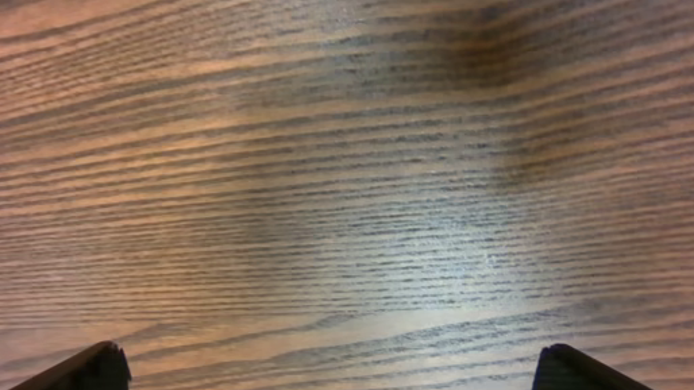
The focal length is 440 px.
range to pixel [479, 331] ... 15.0 centimetres.
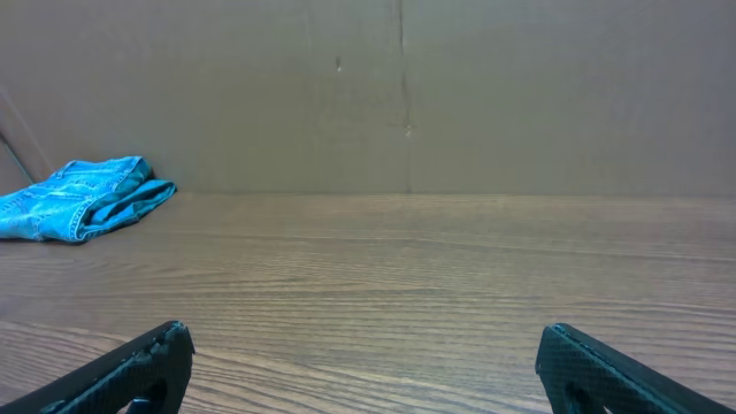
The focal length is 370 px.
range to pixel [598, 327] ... 33.0 centimetres.
